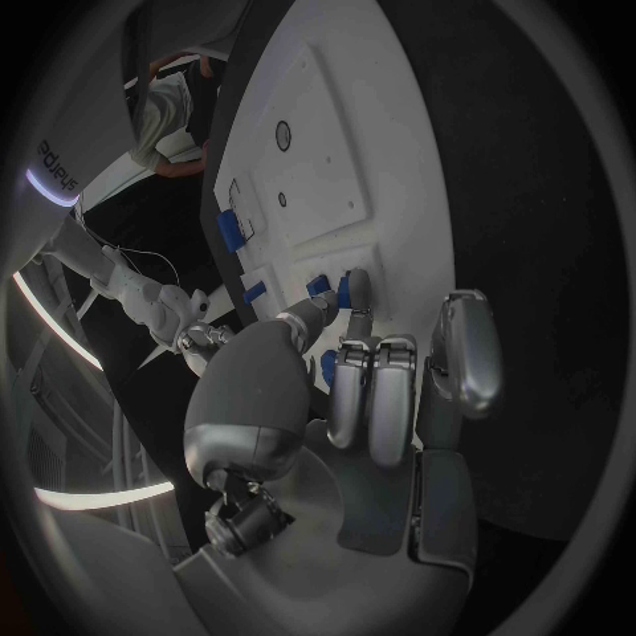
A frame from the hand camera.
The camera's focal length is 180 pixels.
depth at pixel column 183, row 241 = 1153mm.
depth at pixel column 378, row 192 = 100mm.
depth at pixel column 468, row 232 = 76mm.
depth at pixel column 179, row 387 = 1048mm.
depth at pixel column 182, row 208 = 1090mm.
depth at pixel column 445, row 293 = 96mm.
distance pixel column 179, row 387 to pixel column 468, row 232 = 1557mm.
